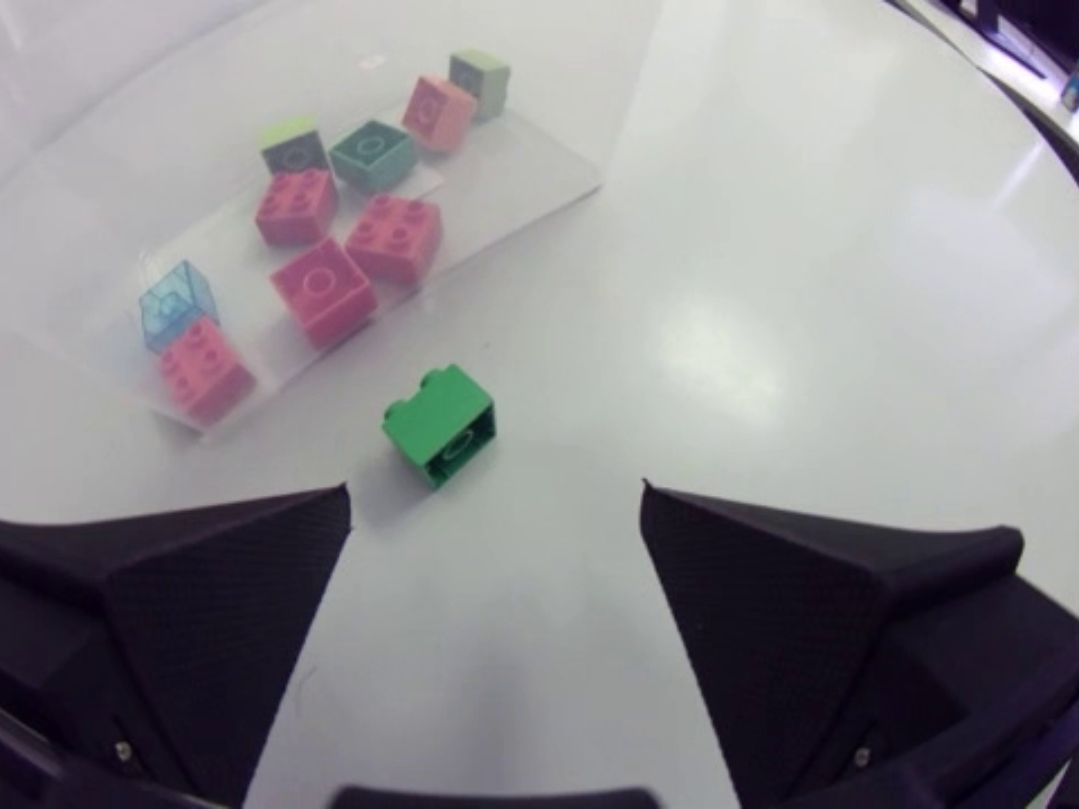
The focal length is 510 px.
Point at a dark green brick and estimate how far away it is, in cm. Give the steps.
Pixel: (441, 423)
Opposite edges: (403, 457), (479, 387)
Span in the image = √((479 - 403)² + (457 - 387)²) = 103 px
Real span ≈ 3.2 cm
Distance = focal length · real span / span in the image = 510 · 3.2 / 103 = 15.8 cm
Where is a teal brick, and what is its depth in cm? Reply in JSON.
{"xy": [374, 153], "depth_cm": 13.6}
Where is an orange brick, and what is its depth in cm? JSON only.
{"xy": [439, 111], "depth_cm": 13.8}
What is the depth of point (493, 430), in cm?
17.9
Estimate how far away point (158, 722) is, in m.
0.040
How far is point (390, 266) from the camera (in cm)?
18.7
